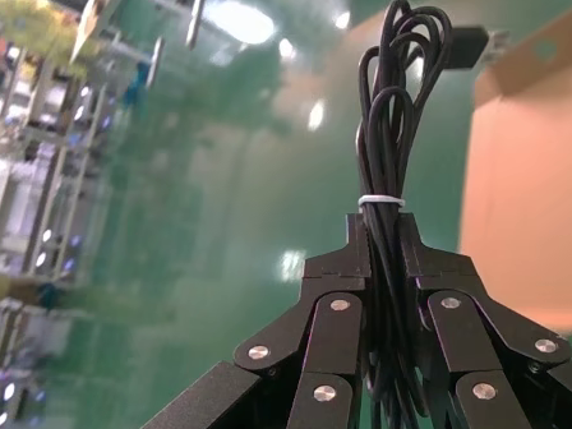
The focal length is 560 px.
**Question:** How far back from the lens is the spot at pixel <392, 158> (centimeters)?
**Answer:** approx. 15.7 cm

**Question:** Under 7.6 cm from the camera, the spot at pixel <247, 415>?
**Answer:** no

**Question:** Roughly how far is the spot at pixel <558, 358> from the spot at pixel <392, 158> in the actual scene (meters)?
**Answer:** approx. 0.075 m

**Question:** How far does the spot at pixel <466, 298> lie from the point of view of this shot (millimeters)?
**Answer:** approx. 118 mm

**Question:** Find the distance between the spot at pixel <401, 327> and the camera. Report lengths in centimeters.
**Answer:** approx. 14.4 cm

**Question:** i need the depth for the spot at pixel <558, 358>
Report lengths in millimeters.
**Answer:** approx. 99 mm

